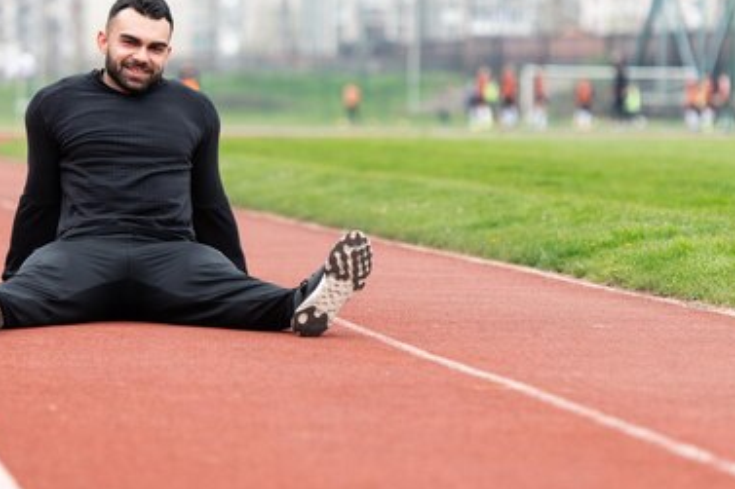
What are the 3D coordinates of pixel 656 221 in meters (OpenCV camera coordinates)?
(2.35, -0.19, 25.81)

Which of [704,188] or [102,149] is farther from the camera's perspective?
[704,188]

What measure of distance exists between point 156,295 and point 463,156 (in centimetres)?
3325

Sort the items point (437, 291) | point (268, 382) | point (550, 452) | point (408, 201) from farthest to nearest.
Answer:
point (408, 201) → point (437, 291) → point (268, 382) → point (550, 452)

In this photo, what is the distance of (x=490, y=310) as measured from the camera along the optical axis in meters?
18.4

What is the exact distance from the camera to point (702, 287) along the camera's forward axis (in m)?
20.1

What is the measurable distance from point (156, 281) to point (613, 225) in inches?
404

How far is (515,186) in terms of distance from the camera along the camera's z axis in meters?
35.5

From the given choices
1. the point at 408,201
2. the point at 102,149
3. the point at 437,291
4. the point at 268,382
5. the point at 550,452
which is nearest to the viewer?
the point at 550,452

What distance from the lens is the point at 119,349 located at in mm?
14456

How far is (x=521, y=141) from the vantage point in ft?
213

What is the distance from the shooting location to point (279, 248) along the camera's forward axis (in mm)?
25802

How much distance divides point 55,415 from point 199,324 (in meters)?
4.28

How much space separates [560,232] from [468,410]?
42.9 ft

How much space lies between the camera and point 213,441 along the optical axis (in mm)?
10942

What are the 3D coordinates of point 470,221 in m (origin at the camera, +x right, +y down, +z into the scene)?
(0.91, -0.21, 27.97)

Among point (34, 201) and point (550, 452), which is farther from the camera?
point (34, 201)

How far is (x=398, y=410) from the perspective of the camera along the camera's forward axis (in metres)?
12.2

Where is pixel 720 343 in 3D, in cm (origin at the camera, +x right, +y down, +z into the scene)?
(181, 51, 1624)

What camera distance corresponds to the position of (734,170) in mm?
41326

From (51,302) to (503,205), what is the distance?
574 inches

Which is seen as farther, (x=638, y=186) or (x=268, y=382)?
(x=638, y=186)

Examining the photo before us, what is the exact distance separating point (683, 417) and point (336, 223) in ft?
60.0
